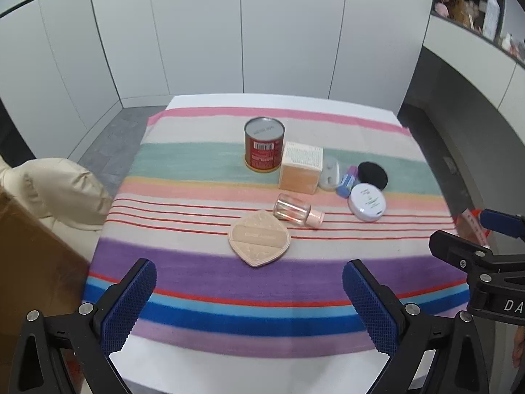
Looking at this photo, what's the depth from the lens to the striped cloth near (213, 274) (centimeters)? Approximately 24 centimeters
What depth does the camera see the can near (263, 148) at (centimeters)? Approximately 29 centimeters
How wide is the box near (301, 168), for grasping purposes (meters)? Approximately 0.05 meters
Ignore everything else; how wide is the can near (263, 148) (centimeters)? Approximately 5 centimeters
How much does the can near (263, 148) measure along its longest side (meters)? Approximately 0.08 meters
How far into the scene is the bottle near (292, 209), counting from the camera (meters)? Approximately 0.26 meters
